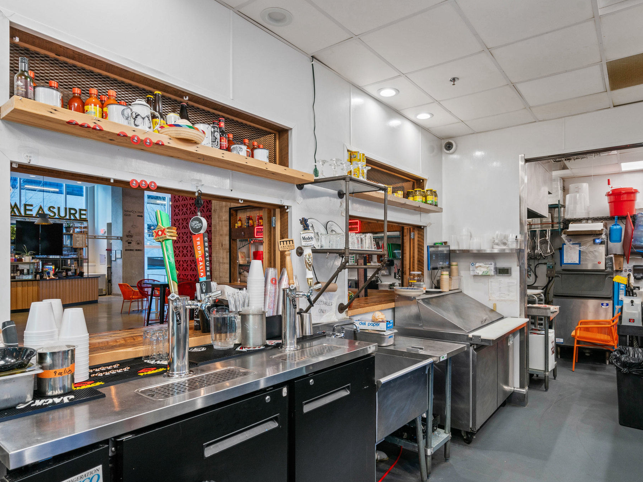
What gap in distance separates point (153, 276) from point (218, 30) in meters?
11.7

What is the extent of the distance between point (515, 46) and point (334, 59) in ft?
4.42

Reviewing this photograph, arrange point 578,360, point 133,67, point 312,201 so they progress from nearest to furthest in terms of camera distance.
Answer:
point 133,67 → point 312,201 → point 578,360

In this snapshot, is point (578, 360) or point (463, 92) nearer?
point (463, 92)

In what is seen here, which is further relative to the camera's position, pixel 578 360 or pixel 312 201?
pixel 578 360

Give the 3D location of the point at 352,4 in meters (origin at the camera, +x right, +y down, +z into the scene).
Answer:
(0.20, -1.45, 2.56)

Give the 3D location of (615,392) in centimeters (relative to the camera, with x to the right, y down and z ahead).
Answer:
(321, 166, 412)

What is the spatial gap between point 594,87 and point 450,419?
317cm

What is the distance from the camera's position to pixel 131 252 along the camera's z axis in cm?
1256

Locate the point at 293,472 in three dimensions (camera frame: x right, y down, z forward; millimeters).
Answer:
(-109, 953, 1628)

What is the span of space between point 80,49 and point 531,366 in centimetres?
485

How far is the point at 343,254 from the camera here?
2938 mm

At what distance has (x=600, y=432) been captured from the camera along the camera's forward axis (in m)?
3.18

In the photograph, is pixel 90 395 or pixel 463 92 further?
pixel 463 92

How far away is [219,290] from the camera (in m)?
2.22

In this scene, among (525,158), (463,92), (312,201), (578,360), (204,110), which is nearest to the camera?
(204,110)

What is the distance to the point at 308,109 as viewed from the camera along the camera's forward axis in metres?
3.17

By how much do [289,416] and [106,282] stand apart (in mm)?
12817

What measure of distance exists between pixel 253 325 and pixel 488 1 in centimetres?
236

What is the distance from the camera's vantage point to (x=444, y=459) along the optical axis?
2.83 metres

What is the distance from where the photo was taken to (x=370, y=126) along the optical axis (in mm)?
3857

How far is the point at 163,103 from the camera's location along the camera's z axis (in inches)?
95.8

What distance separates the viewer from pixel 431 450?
2.56m
